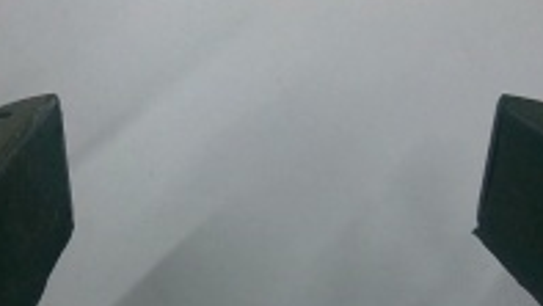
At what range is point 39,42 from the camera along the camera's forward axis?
0.146 m

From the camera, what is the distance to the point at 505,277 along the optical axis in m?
0.120

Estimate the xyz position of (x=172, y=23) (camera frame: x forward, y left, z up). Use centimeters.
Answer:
(15.2, 2.6, 3.3)

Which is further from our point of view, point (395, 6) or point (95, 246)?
point (395, 6)

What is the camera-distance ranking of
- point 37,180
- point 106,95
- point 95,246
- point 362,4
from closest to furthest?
point 37,180
point 95,246
point 106,95
point 362,4

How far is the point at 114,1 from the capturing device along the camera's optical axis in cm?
15.5

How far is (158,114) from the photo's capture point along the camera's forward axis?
13.6cm

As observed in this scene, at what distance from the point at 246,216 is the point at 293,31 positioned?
5.4 centimetres

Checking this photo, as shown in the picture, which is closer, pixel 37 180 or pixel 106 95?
pixel 37 180

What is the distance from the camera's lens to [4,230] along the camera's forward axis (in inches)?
3.06

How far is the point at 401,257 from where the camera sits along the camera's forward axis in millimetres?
121

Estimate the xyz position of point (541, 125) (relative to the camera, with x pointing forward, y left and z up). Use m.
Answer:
(0.092, -0.040, 0.004)

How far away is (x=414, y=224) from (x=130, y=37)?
0.082 meters

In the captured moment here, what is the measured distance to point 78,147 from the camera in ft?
0.429

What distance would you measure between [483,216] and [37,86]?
0.102 m

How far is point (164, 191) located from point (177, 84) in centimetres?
2.9

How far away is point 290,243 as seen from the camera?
121mm

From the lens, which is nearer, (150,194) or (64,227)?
(64,227)

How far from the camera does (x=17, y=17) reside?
5.93 inches

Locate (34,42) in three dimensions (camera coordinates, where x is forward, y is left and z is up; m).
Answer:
(0.146, 0.059, 0.028)

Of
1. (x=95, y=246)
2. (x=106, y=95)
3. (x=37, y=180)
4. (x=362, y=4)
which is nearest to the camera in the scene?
(x=37, y=180)
